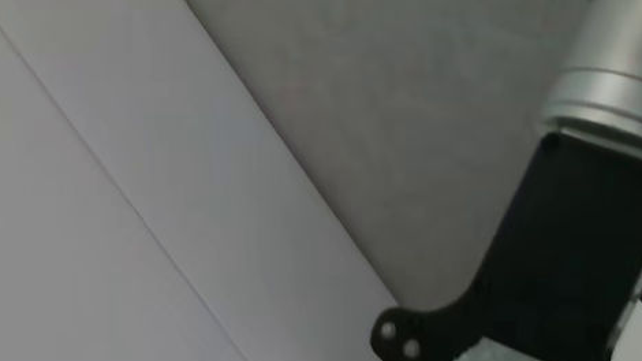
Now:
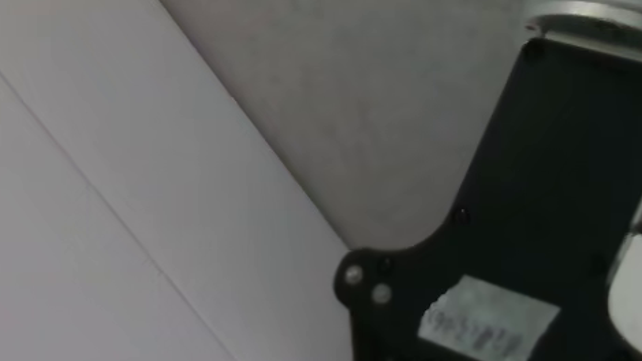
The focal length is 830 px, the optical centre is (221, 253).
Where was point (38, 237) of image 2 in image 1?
[71, 249]
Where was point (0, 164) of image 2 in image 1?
[37, 178]
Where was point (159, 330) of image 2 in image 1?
[183, 343]
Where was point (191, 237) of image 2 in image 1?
[218, 252]
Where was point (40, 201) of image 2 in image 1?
[73, 214]
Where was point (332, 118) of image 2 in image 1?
[360, 139]
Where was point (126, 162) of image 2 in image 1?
[157, 177]
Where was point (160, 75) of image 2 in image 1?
[193, 93]
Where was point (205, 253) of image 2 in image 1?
[231, 269]
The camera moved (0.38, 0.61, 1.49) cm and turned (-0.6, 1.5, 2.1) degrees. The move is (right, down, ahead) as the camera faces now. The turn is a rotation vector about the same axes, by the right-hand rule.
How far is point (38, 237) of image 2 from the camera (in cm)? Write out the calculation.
Match in image 1: (71, 249)
Lens distortion: small
Without the rotation = (71, 249) rotated by (0.6, -1.5, -2.1) degrees = (48, 246)
Disparity in x = 48 − 38 = 10 px
Pixels from centre = 48 − 221 = -173 px
Depth = (focal length × move right − pixels from centre × move ahead) / disparity = (830 × 0.38 − (-173) × 1.49) / 10 = (315.4 − (-257.77)) / 10 = 573.17 / 10 = 57.3 cm
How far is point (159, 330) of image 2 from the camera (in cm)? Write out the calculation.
Match in image 1: (183, 343)
Lens distortion: small
Without the rotation = (183, 343) rotated by (0.6, -1.5, -2.1) degrees = (164, 336)
Disparity in y = 336 − 330 = 6 px, too small to triangulate
Depth ≈ 65.1 cm
